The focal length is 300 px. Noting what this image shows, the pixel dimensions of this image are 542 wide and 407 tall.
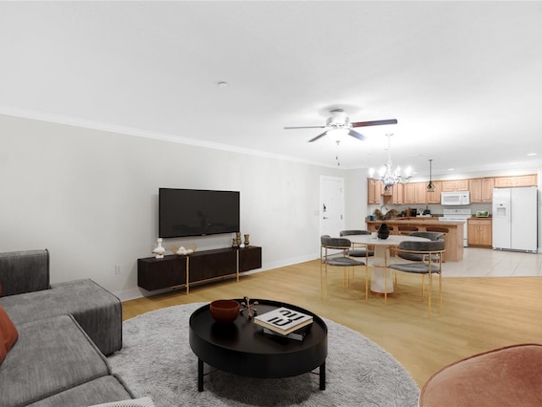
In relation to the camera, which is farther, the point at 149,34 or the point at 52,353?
the point at 149,34

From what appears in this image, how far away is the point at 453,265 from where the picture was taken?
259 inches

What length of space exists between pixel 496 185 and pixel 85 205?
10307 millimetres

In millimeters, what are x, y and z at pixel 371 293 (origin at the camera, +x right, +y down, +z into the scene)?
(1474, 1322, 4423)

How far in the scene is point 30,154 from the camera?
342cm

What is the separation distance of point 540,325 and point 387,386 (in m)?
2.40

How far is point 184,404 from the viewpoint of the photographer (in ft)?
6.28

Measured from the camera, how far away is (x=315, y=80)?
269 cm

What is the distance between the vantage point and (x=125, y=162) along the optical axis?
165 inches

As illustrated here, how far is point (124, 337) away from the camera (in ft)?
9.45

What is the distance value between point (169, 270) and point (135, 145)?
1856mm

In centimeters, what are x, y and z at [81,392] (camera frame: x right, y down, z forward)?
(-86, 85, 134)

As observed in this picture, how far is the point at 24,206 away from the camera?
3376mm

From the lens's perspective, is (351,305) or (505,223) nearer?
(351,305)

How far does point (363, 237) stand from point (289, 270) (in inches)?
75.6

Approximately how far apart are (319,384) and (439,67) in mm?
2621

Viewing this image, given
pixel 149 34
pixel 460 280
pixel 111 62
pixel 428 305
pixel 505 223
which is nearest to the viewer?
pixel 149 34

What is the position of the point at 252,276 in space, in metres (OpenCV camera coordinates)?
(-0.35, 1.36, 5.60)

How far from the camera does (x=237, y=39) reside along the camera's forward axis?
80.1 inches

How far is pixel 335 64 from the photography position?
7.88 ft

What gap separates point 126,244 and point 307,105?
3.08 meters

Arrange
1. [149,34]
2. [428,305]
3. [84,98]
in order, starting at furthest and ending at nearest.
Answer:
[428,305] > [84,98] > [149,34]

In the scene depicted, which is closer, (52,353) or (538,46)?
(52,353)
